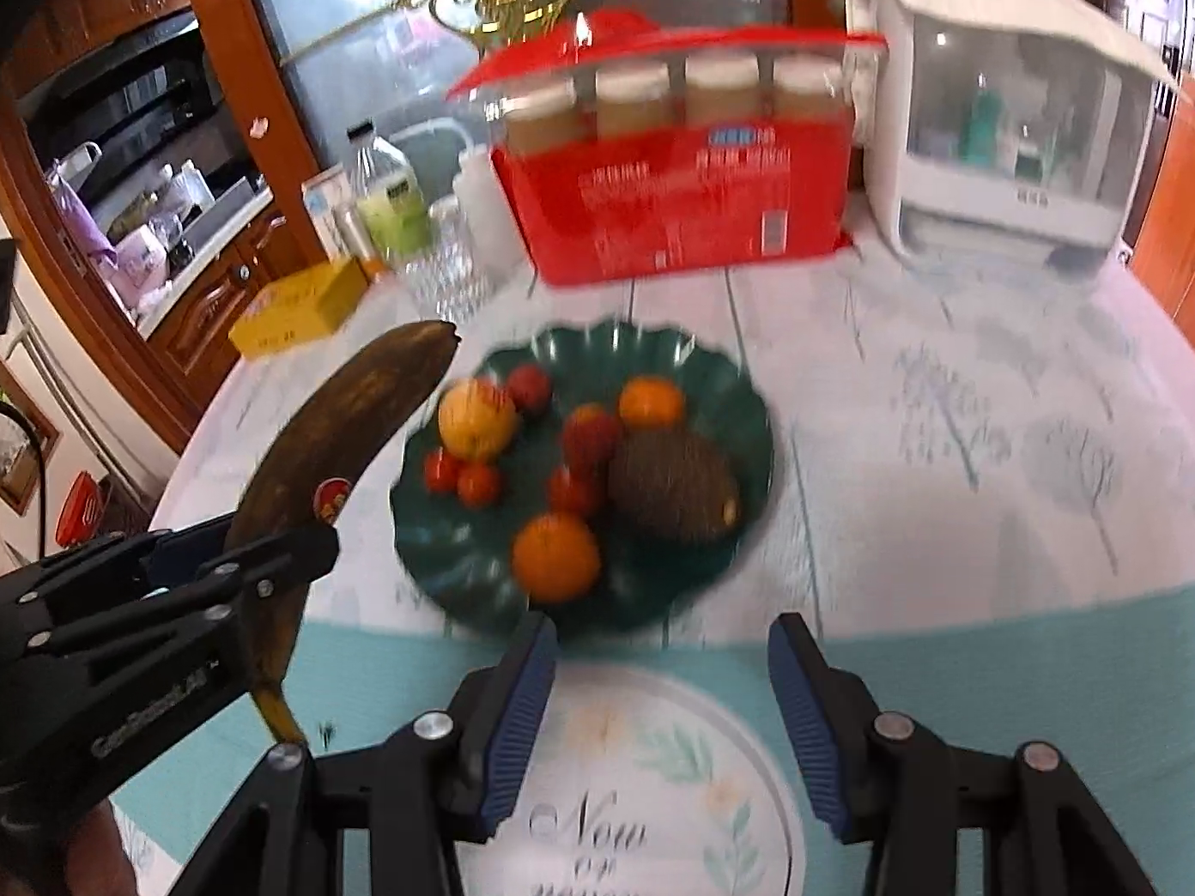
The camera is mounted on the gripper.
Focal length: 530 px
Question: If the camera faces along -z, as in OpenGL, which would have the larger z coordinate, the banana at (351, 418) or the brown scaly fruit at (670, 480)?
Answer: The banana.

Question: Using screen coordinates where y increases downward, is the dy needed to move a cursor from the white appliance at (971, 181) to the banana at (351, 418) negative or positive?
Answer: Positive.

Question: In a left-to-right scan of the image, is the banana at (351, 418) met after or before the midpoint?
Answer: Before.

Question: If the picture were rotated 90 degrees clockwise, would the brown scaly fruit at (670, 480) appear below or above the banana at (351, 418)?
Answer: Below.

